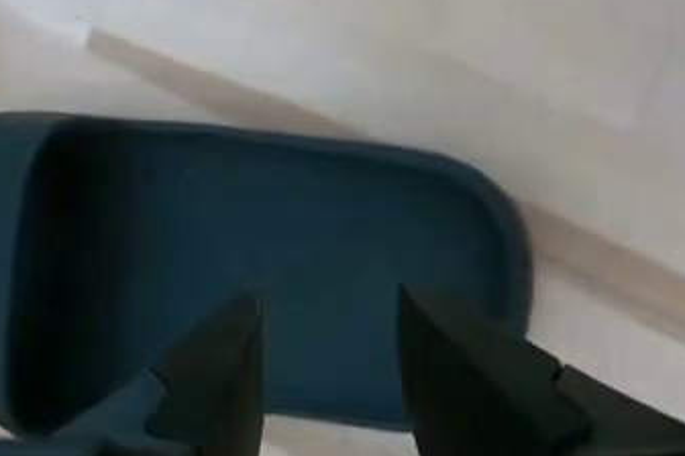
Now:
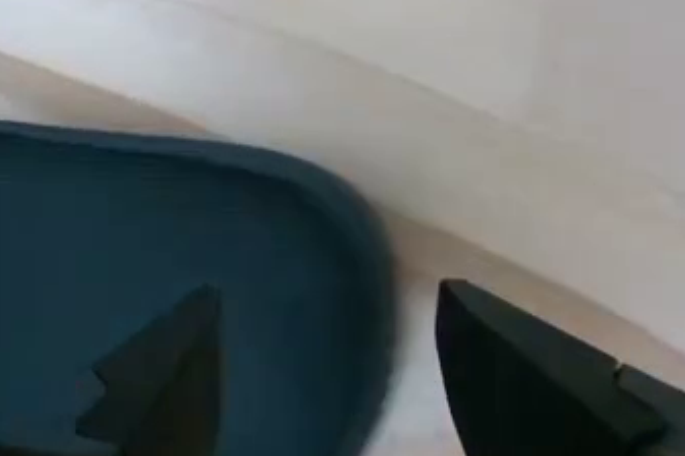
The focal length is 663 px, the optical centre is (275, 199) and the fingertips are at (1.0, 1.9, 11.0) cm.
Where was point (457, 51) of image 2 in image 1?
[583, 73]
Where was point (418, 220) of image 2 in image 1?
[547, 210]
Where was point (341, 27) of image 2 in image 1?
[482, 49]
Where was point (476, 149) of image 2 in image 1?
[597, 153]
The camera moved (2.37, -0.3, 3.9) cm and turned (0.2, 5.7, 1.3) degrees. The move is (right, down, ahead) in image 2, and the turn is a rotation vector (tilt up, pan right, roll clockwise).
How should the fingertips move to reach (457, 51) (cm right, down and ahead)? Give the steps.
Same point in image 1: (583, 73)
Lens distortion: small
With the camera's turn undone = (583, 73) rotated by (-0.2, -5.7, -1.3) degrees = (503, 74)
Shift in x = 503 − 457 = 46 px
Pixels from centre = 503 − 275 = 228 px
Depth = (focal length × move right − pixels from centre × move ahead) ÷ shift = (663 × 2.37 − 228 × 3.9) ÷ 46 = (1571.31 − 889.2) ÷ 46 = 682.11 ÷ 46 = 14.8 cm
Right of the camera = (x − centre x) × depth ÷ focal length = (457 − 275) × 14.8 ÷ 663 = 4.1 cm
Down from the camera = (y − centre y) × depth ÷ focal length = (51 − 199) × 14.8 ÷ 663 = -3.3 cm
Offset = (right, down, depth) − fingertips = (4.1, -3.3, 14.8) − (1.0, 1.9, 11.0) = (3.1, -5.2, 3.8) cm
Between the fingers? no
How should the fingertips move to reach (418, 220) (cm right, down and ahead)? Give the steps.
Same point in image 1: (547, 210)
Lens distortion: small
With the camera's turn undone = (547, 210) rotated by (-0.2, -5.7, -1.3) degrees = (473, 207)
Shift in x = 473 − 418 = 55 px
Pixels from centre = 473 − 275 = 198 px
Depth = (focal length × move right − pixels from centre × move ahead) ÷ shift = (663 × 2.37 − 198 × 3.9) ÷ 55 = (1571.31 − 772.2) ÷ 55 = 799.11 ÷ 55 = 14.5 cm
Right of the camera = (x − centre x) × depth ÷ focal length = (418 − 275) × 14.5 ÷ 663 = 3.1 cm
Down from the camera = (y − centre y) × depth ÷ focal length = (220 − 199) × 14.5 ÷ 663 = 0.5 cm
Offset = (right, down, depth) − fingertips = (3.1, 0.5, 14.5) − (1.0, 1.9, 11.0) = (2.1, -1.4, 3.5) cm
Between the fingers? no
